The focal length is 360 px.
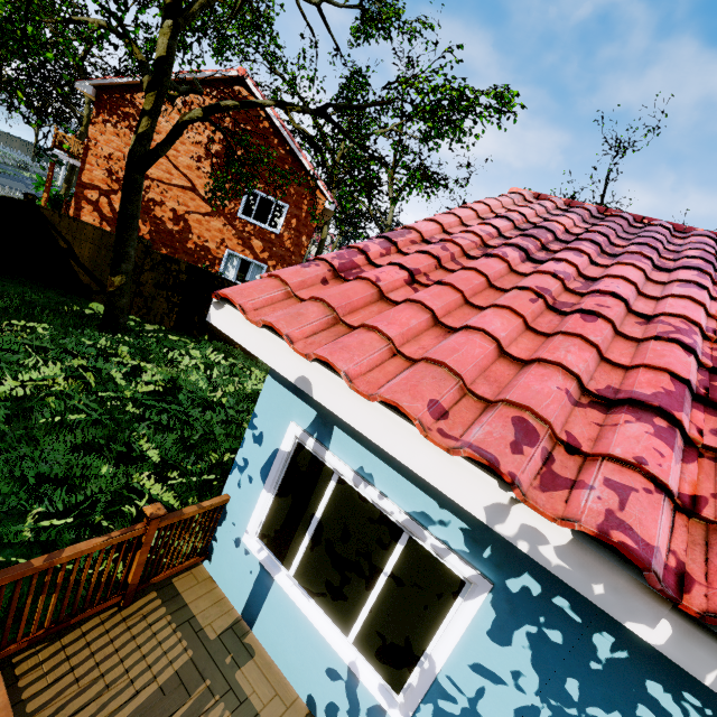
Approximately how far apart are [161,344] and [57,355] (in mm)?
3357

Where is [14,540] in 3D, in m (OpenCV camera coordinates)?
(-3.98, 2.10, 4.14)

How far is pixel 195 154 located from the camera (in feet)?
51.7

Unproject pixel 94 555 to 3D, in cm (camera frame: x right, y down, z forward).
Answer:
(-316, 235, 429)

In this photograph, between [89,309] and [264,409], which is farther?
[89,309]

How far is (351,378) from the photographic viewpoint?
7.31 feet

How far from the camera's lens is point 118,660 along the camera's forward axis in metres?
2.91

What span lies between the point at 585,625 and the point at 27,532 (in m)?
5.73

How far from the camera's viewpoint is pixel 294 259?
58.0 ft

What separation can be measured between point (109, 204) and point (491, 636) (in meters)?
19.9

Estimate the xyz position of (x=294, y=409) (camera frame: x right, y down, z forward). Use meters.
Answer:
(-0.60, 0.47, 3.34)

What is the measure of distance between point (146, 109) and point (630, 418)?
1147cm

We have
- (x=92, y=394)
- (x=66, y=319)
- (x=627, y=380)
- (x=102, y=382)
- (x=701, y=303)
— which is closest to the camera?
(x=627, y=380)

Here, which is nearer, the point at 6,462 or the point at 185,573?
the point at 185,573

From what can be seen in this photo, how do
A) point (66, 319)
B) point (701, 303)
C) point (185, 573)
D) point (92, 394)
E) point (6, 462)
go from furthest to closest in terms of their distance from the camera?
1. point (66, 319)
2. point (92, 394)
3. point (6, 462)
4. point (185, 573)
5. point (701, 303)

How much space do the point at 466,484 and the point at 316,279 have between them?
2.16 m

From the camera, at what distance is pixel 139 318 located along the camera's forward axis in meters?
12.3

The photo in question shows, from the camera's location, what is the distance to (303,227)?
17.3m

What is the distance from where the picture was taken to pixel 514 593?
229 centimetres

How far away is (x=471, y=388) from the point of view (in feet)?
7.35

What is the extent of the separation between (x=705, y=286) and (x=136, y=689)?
6.17 m

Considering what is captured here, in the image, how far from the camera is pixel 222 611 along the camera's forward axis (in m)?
3.60

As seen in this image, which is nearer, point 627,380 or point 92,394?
point 627,380
